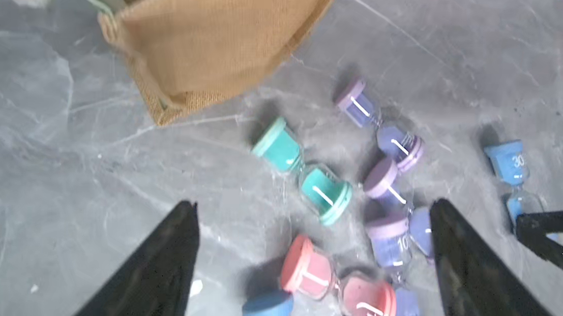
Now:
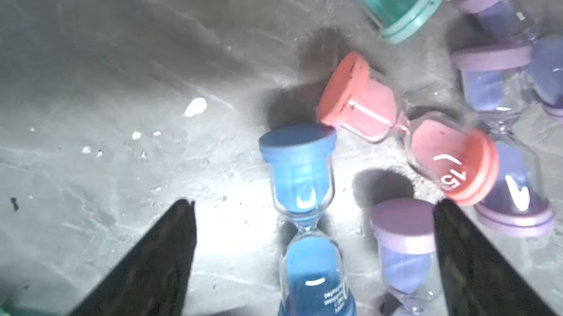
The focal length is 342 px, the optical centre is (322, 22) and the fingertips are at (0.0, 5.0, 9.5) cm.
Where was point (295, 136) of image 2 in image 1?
[266, 302]
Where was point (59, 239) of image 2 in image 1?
out of view
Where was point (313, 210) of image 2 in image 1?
out of view
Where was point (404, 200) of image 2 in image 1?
out of view
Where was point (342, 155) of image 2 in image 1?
[297, 313]
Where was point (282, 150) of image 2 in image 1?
[257, 314]
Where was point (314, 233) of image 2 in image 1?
out of view
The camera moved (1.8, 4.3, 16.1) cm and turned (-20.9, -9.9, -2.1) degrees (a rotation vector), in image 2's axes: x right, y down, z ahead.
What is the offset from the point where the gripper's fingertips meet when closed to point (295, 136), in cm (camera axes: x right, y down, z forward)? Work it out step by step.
Same point in image 1: (266, 302)
Lens distortion: small
Corrected for the turn = (266, 302) rotated by (20.9, 9.9, 2.1) degrees = (325, 133)
Disparity in x = 325 - 295 = 30 px
Pixels from centre = 325 - 322 = 3 px
Depth = (focal length × move right - pixels from centre × move ahead) / disparity = (342 × 1.8 - 3 × 16.1) / 30 = (615.6 - 48.3) / 30 = 567.3 / 30 = 18.9 cm
Right of the camera ≈ -1.4 cm
Down from the camera ≈ 5.9 cm
Offset = (right, down, depth) - fingertips = (-1.4, 5.9, 18.9) - (0.0, 5.0, 9.5) = (-1.4, 0.9, 9.4) cm
Would the fingertips close on that exact spot? no
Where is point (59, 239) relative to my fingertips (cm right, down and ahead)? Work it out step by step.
Same point in image 1: out of view, so can't triangulate
Estimated depth ≈ 19.0 cm
Right of the camera ≈ -14.6 cm
Down from the camera ≈ 11.3 cm
Offset = (right, down, depth) - fingertips = (-14.6, 11.3, 19.0) - (0.0, 5.0, 9.5) = (-14.6, 6.3, 9.5) cm
Would the fingertips close on that exact spot? no
